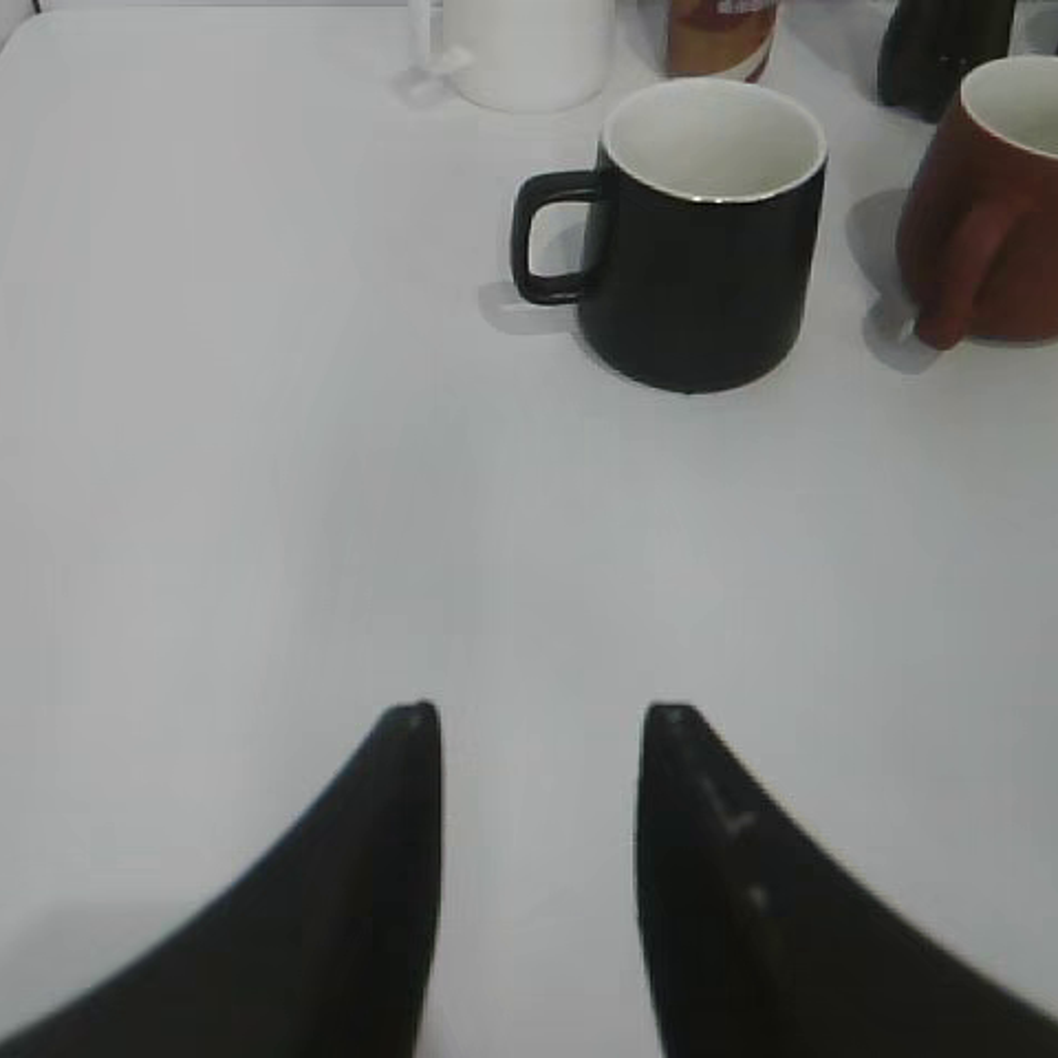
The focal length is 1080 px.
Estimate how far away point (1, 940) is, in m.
0.276
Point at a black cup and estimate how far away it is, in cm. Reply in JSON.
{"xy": [697, 303], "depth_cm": 38.1}
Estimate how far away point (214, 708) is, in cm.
32.2
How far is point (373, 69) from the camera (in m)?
0.594
